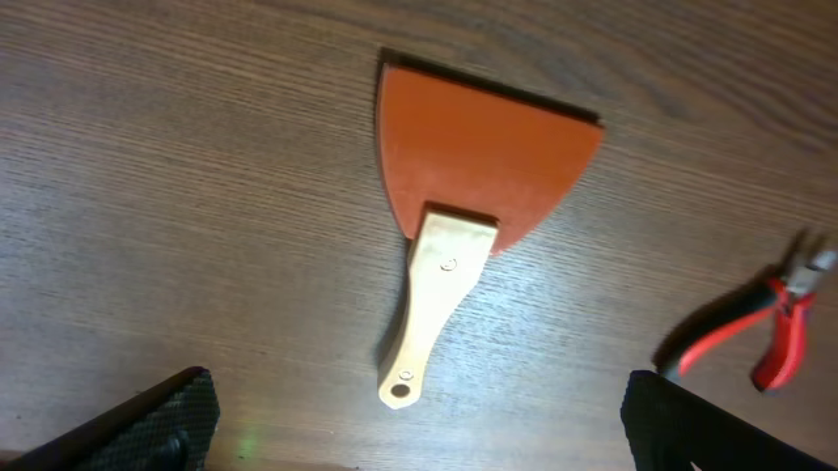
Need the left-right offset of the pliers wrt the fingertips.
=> Lining my fingers up with the pliers takes a sideways move of 7.8 in right.
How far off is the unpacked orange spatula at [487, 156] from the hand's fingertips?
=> Distance from the fingertips to the unpacked orange spatula: 4.5 in.
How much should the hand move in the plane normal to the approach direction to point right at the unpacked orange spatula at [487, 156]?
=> The sideways and vertical offset from the gripper's axis to the unpacked orange spatula at [487, 156] is 1.2 in right and 1.0 in up.
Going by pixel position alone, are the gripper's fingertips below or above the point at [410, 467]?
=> The gripper's fingertips appear above the point at [410, 467] in the image.
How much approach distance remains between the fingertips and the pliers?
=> The gripper's remaining advance to be level with the pliers is 4.9 in.
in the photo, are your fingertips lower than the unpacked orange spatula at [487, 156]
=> Yes.
